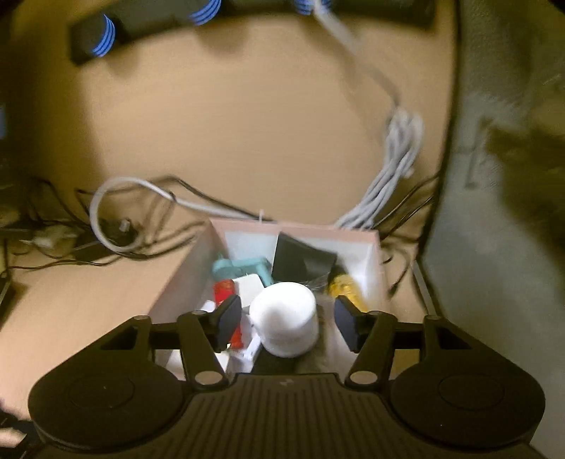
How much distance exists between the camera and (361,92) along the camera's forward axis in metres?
0.274

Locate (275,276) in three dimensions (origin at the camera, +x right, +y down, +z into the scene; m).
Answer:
(-0.009, 0.044, 0.298)

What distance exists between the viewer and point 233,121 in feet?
1.018

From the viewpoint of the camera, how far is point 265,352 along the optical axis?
0.212 metres

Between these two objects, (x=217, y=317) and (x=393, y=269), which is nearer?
(x=217, y=317)

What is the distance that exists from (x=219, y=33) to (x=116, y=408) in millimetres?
352

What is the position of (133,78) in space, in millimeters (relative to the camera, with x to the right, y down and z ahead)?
(-209, -222, 275)

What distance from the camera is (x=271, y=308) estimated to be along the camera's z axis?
0.659ft

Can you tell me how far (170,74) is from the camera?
27.4 centimetres

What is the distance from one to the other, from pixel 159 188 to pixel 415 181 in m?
0.354

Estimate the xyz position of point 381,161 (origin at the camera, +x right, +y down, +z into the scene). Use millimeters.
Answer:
(128, -100, 320)

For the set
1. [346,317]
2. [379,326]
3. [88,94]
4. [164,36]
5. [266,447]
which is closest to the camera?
[266,447]

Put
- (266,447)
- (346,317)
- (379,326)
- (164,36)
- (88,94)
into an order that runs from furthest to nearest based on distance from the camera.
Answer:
1. (88,94)
2. (164,36)
3. (346,317)
4. (379,326)
5. (266,447)

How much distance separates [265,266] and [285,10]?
0.307 meters

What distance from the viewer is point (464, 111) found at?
19.0 centimetres

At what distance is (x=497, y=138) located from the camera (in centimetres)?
18.3

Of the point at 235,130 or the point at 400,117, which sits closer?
the point at 400,117

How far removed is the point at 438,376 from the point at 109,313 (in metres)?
0.330

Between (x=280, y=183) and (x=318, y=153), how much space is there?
0.067 metres

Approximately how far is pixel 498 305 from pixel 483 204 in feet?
0.279

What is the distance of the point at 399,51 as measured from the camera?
0.235m

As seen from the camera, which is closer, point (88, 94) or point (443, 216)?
point (443, 216)

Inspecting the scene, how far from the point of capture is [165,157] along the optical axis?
343 mm
